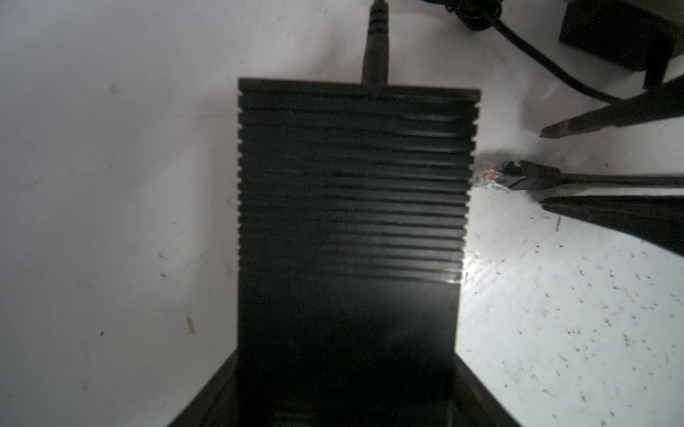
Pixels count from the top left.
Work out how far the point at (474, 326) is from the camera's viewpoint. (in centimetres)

12.1 centimetres

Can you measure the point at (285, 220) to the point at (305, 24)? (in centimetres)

9.9 centimetres

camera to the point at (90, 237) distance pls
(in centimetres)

10.9 centimetres

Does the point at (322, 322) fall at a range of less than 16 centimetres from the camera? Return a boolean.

true

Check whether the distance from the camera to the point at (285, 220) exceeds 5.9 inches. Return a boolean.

false

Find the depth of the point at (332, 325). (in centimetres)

7.0 centimetres

